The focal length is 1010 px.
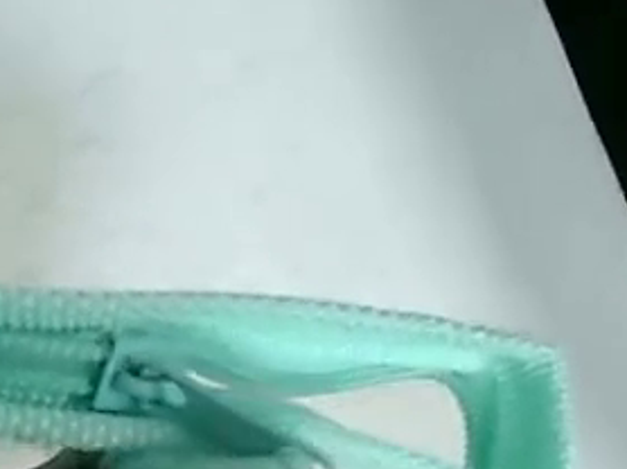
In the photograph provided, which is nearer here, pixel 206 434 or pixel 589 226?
pixel 206 434

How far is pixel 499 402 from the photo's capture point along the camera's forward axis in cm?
15.9

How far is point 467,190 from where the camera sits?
1.634ft

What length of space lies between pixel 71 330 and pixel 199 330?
1.6 cm

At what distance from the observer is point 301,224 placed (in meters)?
0.441

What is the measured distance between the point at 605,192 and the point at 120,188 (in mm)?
270

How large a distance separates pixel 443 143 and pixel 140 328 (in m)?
0.388

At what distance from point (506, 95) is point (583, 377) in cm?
14.5

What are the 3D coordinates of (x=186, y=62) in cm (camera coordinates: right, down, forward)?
(-5.4, -7.2, 43.5)

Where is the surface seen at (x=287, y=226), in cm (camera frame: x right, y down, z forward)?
(-1.1, -0.3, 43.6)

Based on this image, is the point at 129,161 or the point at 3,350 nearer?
the point at 3,350

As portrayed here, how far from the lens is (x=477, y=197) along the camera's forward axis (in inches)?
19.67

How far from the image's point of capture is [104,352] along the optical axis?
0.406 feet

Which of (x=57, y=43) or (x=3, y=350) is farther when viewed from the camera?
(x=57, y=43)

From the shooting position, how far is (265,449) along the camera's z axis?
13.3 centimetres

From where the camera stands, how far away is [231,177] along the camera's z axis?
0.430m

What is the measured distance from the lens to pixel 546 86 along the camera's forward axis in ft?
1.799

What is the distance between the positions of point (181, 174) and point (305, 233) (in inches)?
2.39

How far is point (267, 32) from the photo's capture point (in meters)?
0.463

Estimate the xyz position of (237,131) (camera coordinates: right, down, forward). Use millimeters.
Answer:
(-32, -44, 439)

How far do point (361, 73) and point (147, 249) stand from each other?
147 mm
